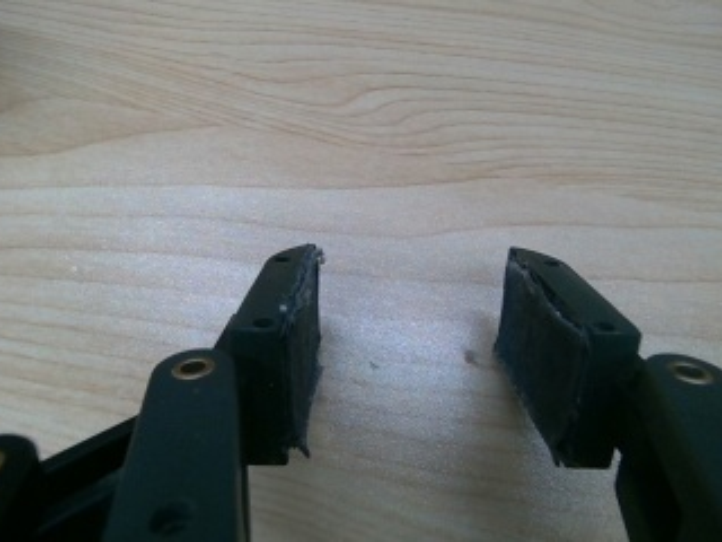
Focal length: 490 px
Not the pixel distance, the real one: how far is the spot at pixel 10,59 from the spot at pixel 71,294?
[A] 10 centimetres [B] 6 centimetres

A

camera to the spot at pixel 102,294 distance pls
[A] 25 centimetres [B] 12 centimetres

B

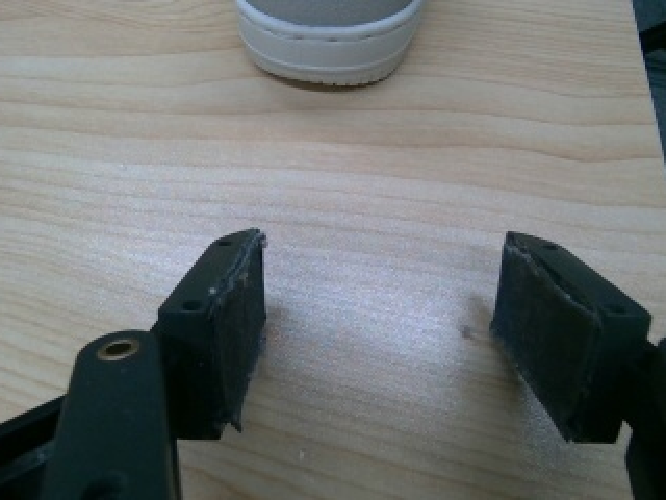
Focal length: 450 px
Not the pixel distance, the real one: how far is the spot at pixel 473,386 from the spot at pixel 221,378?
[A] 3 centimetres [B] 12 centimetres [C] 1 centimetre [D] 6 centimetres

D

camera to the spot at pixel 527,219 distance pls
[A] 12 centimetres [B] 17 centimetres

A

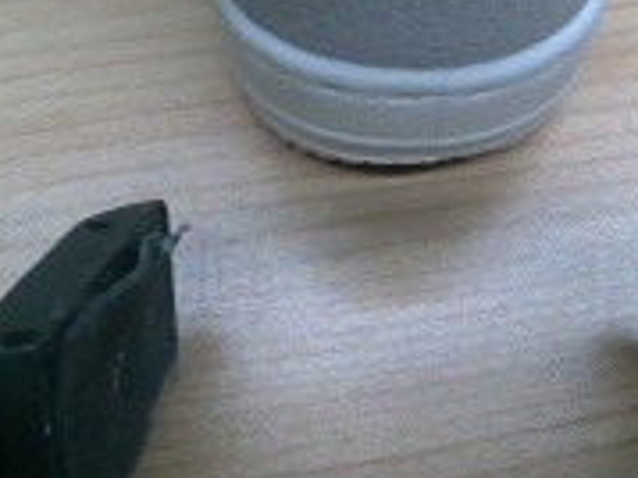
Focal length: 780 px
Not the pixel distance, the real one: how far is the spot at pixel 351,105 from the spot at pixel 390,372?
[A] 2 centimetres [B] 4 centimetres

B

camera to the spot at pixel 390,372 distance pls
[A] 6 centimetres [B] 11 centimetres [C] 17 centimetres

B

